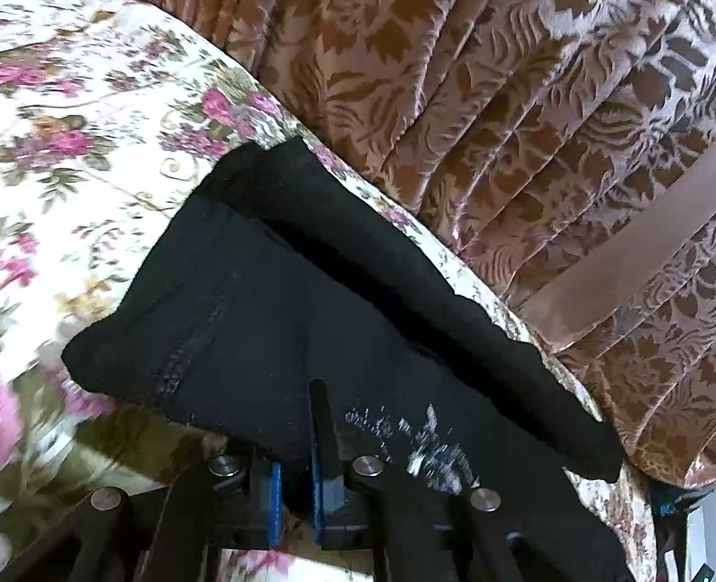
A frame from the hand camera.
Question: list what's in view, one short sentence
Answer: A folded black garment with a whitish print, white floral fabric, shiny brown patterned fabric, and a black gripper with blue on its jaws.

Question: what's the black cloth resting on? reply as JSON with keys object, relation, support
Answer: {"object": "black cloth", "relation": "on", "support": "floral fabric"}

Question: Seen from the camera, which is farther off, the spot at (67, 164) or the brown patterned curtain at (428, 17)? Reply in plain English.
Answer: Of the spot at (67, 164) and the brown patterned curtain at (428, 17), the one sitting further away is the brown patterned curtain at (428, 17).

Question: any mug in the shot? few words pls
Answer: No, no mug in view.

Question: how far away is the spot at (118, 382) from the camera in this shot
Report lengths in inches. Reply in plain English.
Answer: From the lens, the spot at (118, 382) is about 3.7 inches away.

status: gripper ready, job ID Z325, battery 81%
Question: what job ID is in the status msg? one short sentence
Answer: The job ID is Z325.

